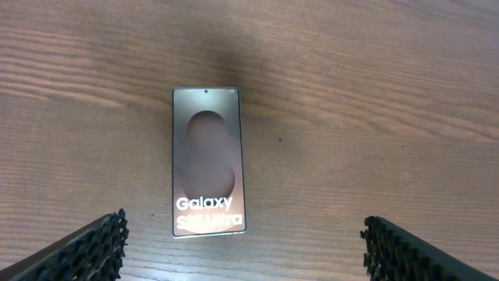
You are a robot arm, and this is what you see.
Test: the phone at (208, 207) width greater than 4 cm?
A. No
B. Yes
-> B. Yes
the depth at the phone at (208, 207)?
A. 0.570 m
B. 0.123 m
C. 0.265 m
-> C. 0.265 m
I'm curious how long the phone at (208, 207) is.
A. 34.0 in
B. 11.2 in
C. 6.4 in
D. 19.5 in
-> C. 6.4 in
